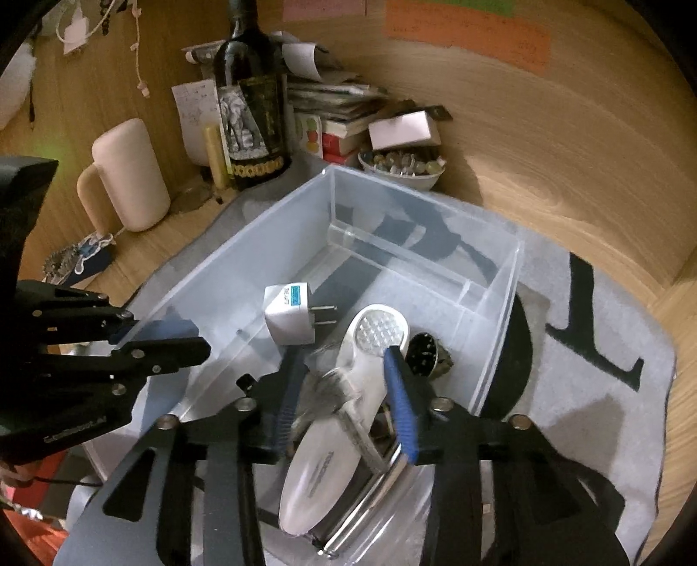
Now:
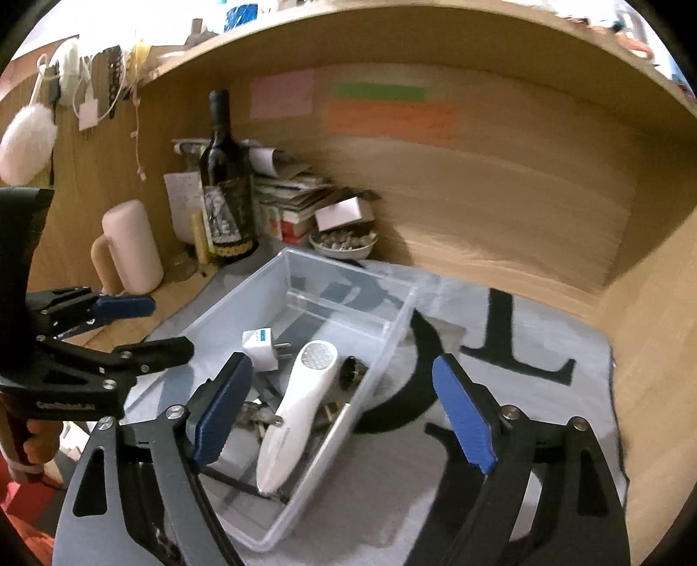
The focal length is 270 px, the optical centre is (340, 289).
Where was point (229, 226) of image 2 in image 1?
[252, 138]
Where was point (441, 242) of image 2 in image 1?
[520, 185]
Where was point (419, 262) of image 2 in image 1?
[491, 203]
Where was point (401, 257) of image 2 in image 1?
[471, 194]
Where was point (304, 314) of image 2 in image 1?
[352, 257]
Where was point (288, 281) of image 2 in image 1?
[332, 210]
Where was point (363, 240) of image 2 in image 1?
[430, 167]
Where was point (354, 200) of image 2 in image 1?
[421, 115]
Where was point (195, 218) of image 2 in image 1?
[210, 132]
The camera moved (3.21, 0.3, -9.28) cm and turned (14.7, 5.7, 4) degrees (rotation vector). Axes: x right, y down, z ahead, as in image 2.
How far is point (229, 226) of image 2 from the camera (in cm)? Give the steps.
In image 1: (252, 138)
Lens distortion: too large to triangulate
Depth by eye ≈ 35.1 cm
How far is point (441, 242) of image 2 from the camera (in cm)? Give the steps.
In image 1: (520, 185)
Lens distortion: too large to triangulate
Depth by eye ≈ 41.8 cm
